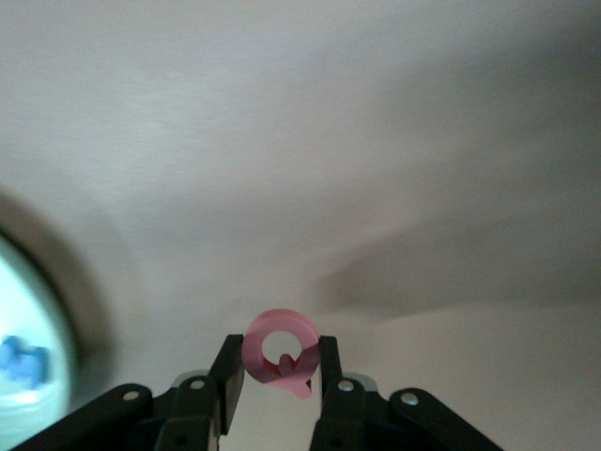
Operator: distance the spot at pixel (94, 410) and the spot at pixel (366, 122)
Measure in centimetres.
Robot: Just about 15.0 cm.
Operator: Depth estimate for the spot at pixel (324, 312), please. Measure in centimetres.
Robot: About 20.7 cm from the camera.
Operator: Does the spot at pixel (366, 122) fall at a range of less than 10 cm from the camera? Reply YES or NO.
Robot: NO
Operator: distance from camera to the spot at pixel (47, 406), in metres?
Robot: Around 0.253 m.
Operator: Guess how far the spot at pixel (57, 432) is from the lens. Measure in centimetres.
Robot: Roughly 9.2 cm from the viewpoint.
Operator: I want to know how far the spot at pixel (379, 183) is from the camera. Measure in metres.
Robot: Around 0.179 m.
